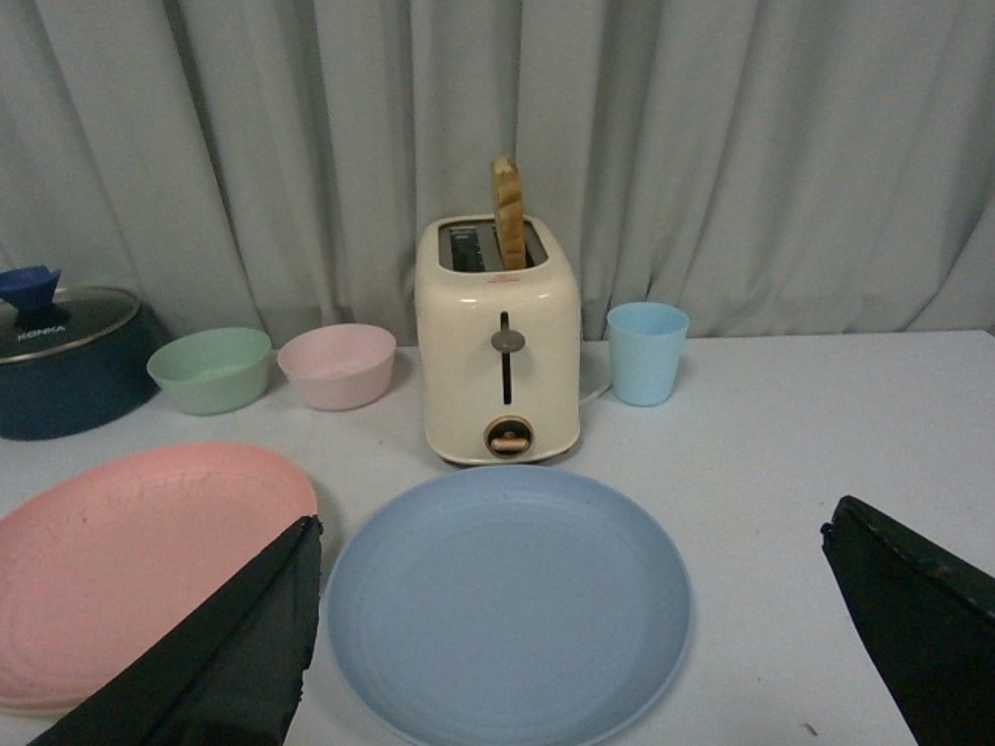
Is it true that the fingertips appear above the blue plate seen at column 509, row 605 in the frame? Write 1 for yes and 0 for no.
1
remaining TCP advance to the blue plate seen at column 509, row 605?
~19.5 cm
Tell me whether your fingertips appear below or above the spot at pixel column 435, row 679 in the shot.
above
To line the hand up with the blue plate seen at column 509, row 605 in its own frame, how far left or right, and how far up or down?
left by 0.2 cm, down by 25.4 cm
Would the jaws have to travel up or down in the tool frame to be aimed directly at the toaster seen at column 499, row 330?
down
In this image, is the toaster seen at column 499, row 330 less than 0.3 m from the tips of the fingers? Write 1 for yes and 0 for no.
0
